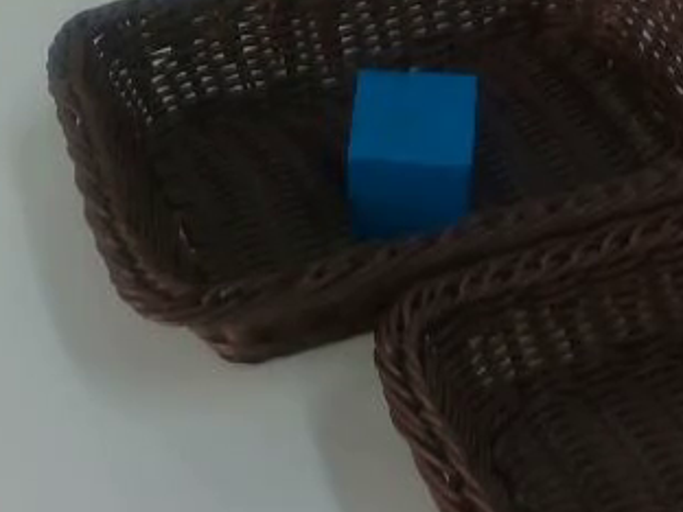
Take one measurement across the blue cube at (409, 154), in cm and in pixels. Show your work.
Actual size ≈ 4.9 cm
Endpoints: (348, 153), (473, 157)
Apparent size = √((473 - 348)² + (157 - 153)²) = 125 px
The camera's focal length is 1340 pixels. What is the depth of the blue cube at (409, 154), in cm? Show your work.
Depth = focal length · actual size / apparent size = 1340 · 4.9 / 125 = 52.5 cm
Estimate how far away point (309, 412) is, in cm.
53.1
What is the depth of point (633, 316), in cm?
51.1
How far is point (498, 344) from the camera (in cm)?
50.2
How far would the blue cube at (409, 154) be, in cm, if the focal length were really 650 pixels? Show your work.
Depth = focal length · actual size / apparent size = 650 · 4.9 / 125 = 25.5 cm
